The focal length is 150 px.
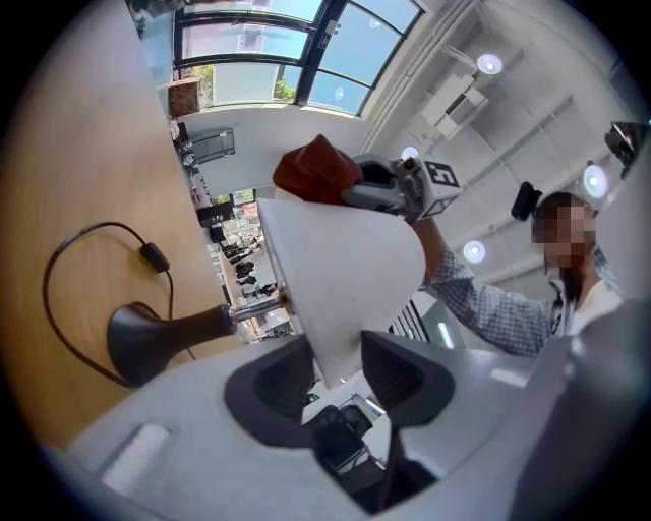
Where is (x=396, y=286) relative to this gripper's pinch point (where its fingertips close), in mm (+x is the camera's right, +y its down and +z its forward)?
(47, -31, 14)

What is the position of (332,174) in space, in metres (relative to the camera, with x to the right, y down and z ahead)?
(0.000, -0.082, 0.136)

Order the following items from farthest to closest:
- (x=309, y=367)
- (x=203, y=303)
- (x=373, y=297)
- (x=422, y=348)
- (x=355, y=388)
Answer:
1. (x=355, y=388)
2. (x=203, y=303)
3. (x=373, y=297)
4. (x=309, y=367)
5. (x=422, y=348)

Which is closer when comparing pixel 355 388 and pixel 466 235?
pixel 355 388

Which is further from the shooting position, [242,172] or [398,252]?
[242,172]

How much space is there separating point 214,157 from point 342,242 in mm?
3807

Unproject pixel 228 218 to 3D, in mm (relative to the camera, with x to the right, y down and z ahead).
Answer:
(-2751, -1104, 3566)

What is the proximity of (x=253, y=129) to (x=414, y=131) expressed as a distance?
402.9 cm

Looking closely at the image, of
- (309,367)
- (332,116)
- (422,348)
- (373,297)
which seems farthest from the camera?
(332,116)

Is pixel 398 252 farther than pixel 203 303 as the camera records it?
No

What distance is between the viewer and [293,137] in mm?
2909

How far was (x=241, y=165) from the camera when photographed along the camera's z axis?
9.437ft

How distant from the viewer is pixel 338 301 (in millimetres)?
98

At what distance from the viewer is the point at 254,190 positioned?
3.83 meters

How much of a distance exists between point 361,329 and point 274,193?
16.151 feet

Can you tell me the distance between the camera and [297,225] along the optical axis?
101 millimetres

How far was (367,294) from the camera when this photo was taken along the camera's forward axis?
0.11 m

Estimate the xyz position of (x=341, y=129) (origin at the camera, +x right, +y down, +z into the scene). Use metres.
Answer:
(0.240, -3.269, 3.173)

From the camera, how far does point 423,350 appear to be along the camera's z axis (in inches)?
2.33

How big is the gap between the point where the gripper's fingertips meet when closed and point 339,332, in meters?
0.02

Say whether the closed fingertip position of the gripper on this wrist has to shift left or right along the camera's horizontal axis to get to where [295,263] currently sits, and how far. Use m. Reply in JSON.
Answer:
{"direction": "left", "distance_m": 0.030}

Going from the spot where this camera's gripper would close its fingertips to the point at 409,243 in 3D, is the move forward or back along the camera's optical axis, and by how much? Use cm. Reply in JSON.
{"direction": "forward", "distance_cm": 2.8}

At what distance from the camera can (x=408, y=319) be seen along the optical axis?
2.93 meters

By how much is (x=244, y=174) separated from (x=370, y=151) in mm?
3469

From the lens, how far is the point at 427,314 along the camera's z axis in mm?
3272

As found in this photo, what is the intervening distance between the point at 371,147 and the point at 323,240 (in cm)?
485.3

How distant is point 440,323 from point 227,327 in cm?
459.1
